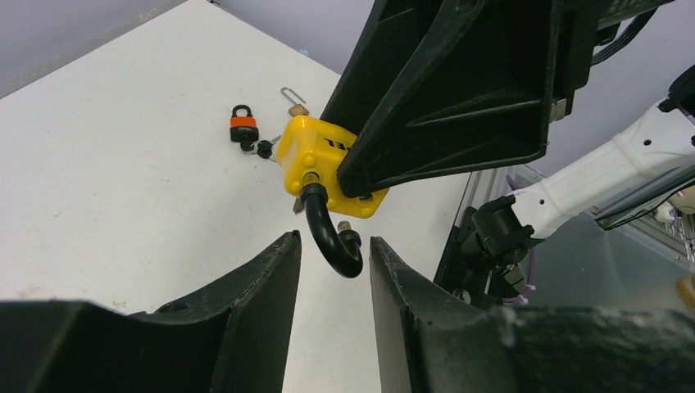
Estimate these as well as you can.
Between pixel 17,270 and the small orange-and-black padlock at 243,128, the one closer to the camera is pixel 17,270.
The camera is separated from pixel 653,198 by 64.8 centimeters.
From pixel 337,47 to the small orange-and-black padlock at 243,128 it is 31.8 centimeters.
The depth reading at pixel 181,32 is 69.8 centimeters.
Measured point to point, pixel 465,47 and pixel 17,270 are 53.7 centimeters apart.
